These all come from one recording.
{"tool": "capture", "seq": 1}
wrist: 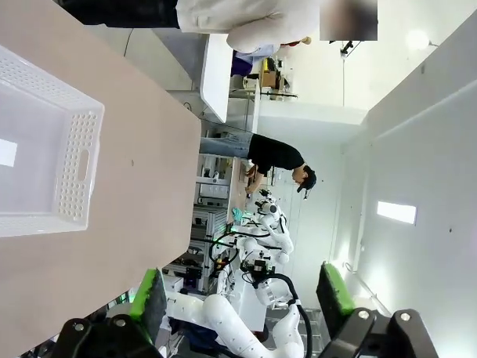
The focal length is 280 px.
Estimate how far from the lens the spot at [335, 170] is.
4.37 meters, roughly.
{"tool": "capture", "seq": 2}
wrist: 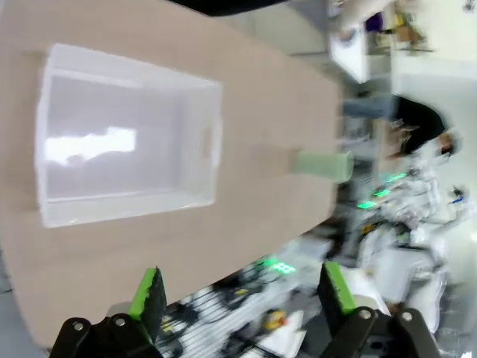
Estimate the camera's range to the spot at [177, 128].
The spot at [177, 128] sits about 0.49 meters away.
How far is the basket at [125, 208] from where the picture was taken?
I'd estimate 0.37 meters.
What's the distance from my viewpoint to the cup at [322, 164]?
Roughly 0.82 meters.
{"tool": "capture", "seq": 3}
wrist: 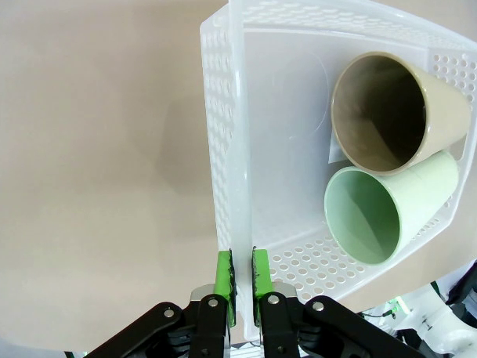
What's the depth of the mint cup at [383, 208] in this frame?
It's 0.24 meters away.
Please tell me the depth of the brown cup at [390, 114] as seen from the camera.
I'd say 0.24 meters.
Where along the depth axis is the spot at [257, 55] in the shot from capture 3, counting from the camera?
Maybe 0.18 meters.
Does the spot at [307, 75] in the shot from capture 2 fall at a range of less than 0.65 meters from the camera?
No
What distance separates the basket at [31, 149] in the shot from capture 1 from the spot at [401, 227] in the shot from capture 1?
Looks like 2.79 meters.
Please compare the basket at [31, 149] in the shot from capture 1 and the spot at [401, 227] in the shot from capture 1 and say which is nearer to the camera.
The basket at [31, 149] in the shot from capture 1 is closest.
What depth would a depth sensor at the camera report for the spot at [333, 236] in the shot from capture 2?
Roughly 2.88 meters from the viewpoint.
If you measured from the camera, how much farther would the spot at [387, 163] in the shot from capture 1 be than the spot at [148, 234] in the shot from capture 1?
2.03 meters behind.
